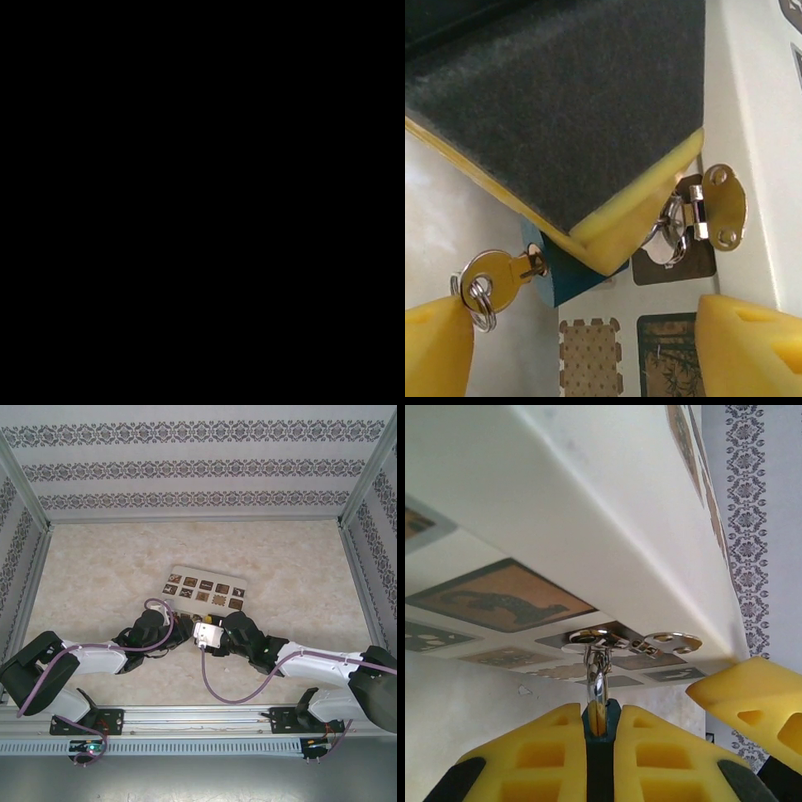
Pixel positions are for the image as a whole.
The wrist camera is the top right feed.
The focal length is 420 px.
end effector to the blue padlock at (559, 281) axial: 0.6 cm
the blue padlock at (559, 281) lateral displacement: left by 0.6 cm
